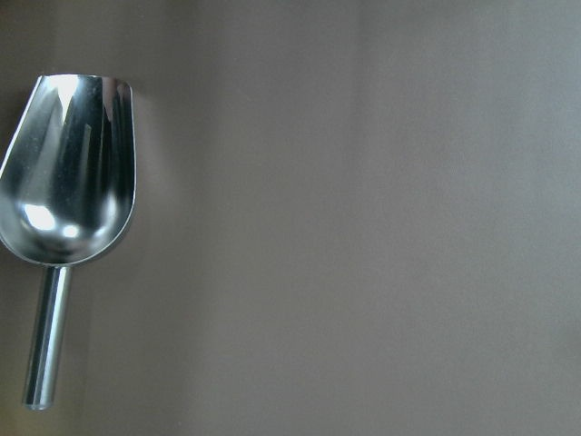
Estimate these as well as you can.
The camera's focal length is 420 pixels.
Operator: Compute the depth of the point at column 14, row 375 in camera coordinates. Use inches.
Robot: approximately 13 inches
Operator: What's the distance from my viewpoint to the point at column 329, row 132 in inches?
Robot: approximately 13 inches
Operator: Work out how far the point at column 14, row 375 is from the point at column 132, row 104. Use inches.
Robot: approximately 9 inches
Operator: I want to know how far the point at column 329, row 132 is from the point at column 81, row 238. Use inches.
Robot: approximately 8 inches
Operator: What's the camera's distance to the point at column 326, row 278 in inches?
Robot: approximately 13 inches
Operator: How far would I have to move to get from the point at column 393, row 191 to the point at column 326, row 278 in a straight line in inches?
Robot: approximately 3 inches
